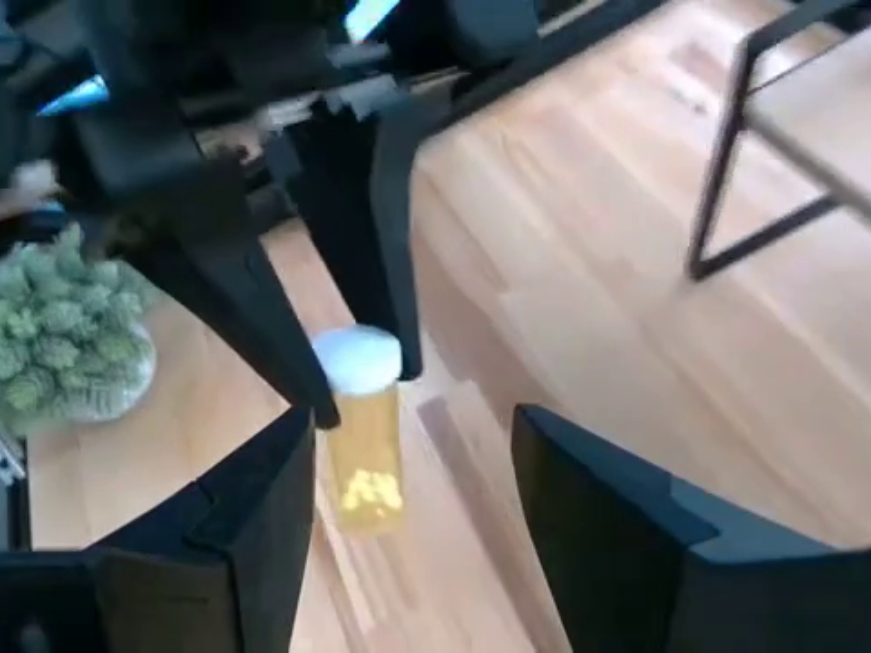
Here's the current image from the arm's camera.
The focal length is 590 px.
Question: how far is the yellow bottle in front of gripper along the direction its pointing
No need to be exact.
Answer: roughly 4cm

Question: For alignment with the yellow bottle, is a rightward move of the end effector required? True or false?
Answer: false

